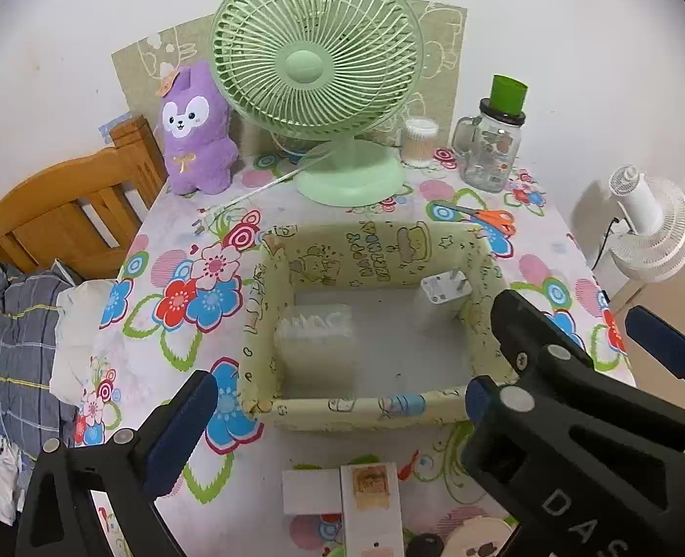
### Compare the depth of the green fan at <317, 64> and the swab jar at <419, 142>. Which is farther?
The swab jar.

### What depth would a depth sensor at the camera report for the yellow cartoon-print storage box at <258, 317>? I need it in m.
0.208 metres.

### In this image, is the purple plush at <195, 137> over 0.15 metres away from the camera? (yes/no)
Yes.

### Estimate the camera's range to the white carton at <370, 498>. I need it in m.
0.181 metres.

